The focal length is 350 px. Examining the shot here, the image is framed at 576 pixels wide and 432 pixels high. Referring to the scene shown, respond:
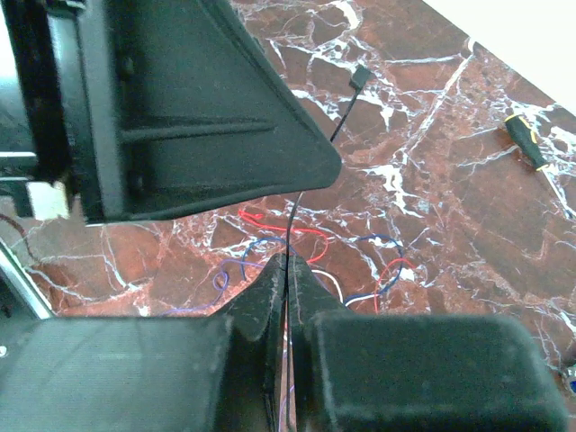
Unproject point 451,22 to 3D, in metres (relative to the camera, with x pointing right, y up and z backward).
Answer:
(0.260, 0.317, -0.565)

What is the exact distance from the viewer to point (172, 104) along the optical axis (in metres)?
0.10

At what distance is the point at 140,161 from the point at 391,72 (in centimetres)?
50.3

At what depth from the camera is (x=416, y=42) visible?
1.791ft

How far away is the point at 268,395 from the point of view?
0.06 meters

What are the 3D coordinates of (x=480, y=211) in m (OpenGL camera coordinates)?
(0.246, 0.010, -0.456)

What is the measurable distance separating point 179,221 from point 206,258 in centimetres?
5.7

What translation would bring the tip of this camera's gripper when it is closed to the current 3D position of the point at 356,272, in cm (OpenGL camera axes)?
(8.4, -4.5, -26.8)

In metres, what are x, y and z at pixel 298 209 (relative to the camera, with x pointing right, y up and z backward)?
(0.010, 0.012, -0.439)

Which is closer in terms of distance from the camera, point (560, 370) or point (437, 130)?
point (560, 370)

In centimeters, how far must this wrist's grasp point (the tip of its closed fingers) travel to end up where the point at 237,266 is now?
27.0

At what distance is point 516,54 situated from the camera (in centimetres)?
54.9

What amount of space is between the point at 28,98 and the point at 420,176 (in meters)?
0.45

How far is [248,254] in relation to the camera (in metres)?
0.42

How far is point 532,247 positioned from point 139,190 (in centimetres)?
48.9

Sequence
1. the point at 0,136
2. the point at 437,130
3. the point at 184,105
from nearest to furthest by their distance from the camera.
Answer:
the point at 0,136 → the point at 184,105 → the point at 437,130

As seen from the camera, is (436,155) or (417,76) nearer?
(436,155)

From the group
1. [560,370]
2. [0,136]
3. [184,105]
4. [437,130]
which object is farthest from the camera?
[437,130]

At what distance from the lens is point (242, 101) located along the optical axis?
108 millimetres

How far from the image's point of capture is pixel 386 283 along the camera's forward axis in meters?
0.41

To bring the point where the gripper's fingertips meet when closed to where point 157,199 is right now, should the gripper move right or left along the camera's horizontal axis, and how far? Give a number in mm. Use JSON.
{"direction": "left", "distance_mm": 35}

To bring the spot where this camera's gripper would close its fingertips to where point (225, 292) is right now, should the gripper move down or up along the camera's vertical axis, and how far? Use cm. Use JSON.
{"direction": "down", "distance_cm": 6.6}

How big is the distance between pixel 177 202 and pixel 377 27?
558 mm

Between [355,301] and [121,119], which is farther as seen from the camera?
[355,301]

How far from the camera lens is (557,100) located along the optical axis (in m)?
0.53

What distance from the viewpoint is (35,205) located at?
85mm

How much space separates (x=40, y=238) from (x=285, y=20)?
17.91 inches
